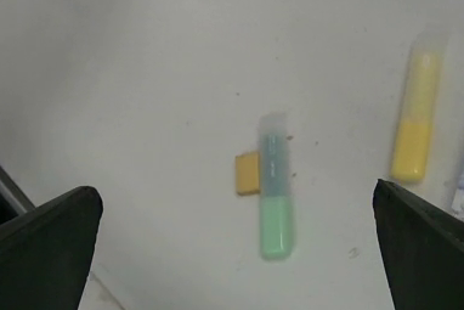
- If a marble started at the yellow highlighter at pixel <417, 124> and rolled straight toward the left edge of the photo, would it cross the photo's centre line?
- yes
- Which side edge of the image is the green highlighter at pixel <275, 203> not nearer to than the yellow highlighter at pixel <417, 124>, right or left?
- right
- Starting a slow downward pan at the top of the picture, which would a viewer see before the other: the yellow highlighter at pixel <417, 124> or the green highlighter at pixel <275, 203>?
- the yellow highlighter
